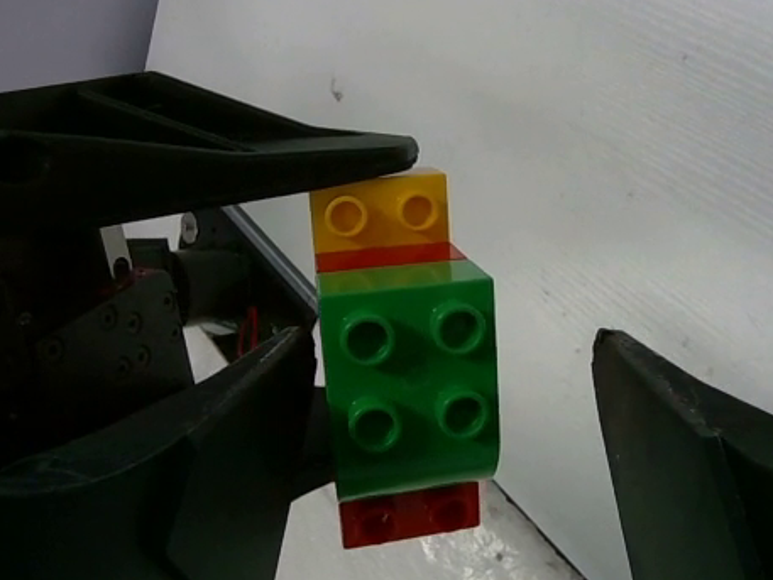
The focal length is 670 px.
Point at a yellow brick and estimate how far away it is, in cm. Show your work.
Pixel: (394, 210)
Edges: (312, 216), (447, 203)
Size in pixels = √((447 − 312)² + (216 − 203)²) = 136 px
Physical size ≈ 3.0 cm
Distance = focal length × physical size / size in pixels = 670 × 3.0 / 136 = 14.8 cm
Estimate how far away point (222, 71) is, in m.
0.57
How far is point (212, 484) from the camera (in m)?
0.09
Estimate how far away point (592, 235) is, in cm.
34.7
